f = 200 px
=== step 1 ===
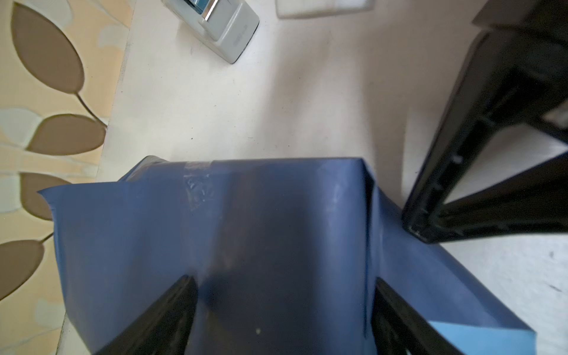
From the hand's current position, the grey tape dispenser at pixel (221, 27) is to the left.
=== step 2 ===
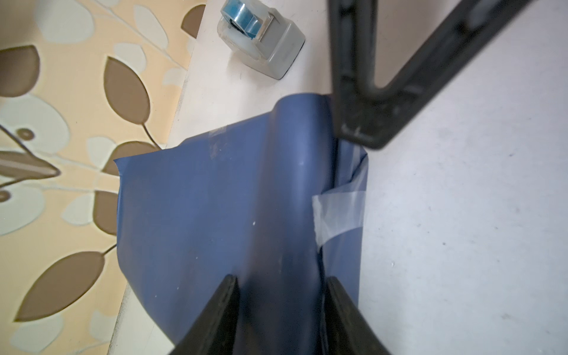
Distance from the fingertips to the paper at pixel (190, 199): 9.2 cm.
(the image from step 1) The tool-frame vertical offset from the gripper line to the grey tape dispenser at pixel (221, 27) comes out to 12.3 cm up.
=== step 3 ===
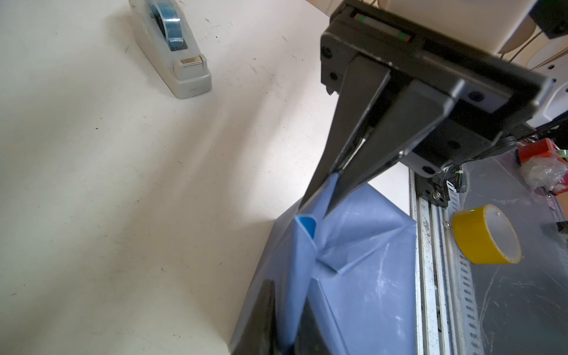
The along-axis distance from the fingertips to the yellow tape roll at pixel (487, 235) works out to 18.1 cm.
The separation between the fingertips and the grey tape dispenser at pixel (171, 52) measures 27.7 cm.
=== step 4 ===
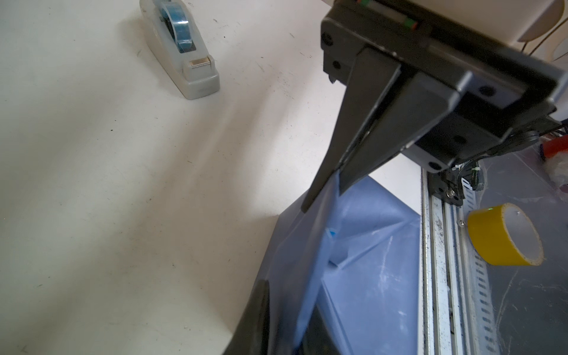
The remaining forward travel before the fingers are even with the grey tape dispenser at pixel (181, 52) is 22.5 cm.
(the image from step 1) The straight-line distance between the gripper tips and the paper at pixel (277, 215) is 4.1 cm.
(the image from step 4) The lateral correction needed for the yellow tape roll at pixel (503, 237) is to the right.
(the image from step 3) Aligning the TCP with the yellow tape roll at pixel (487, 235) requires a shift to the right.
